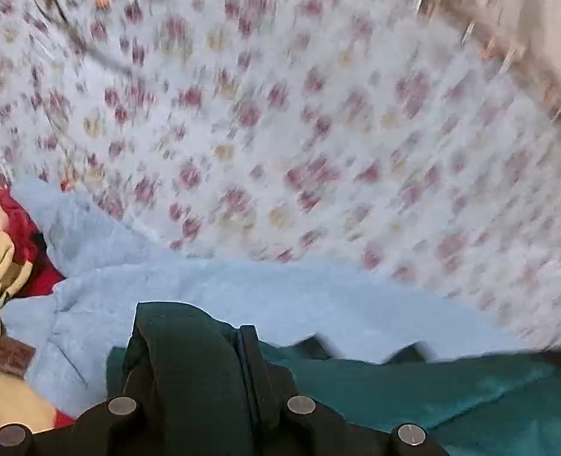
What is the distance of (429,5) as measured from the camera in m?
0.478

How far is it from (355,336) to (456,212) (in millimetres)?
269

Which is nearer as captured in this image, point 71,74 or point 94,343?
point 94,343

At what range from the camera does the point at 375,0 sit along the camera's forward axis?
18.02 inches

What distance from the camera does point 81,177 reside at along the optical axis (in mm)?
384

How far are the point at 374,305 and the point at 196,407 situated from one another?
415 mm

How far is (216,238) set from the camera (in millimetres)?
428

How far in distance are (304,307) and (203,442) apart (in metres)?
0.364

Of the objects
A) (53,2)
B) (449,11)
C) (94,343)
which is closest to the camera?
(94,343)

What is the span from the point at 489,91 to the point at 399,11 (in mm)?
202

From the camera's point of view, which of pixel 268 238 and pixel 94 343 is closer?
pixel 94 343

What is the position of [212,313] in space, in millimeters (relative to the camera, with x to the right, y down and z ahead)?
(-69, 88, 361)

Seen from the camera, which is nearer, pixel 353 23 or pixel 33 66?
pixel 33 66

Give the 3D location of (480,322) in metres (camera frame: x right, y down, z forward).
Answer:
(0.339, 0.145, 0.525)

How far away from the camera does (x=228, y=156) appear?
0.448m

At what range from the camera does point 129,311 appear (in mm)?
330

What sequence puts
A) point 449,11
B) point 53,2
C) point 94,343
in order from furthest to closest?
point 449,11 > point 53,2 > point 94,343

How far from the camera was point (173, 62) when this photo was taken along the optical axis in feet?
1.406

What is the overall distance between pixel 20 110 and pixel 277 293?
400 millimetres

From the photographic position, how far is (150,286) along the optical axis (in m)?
0.346

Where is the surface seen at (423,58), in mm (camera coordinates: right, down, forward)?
(228, -256, 485)

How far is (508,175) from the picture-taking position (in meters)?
0.560

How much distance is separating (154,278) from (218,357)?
29.5 centimetres
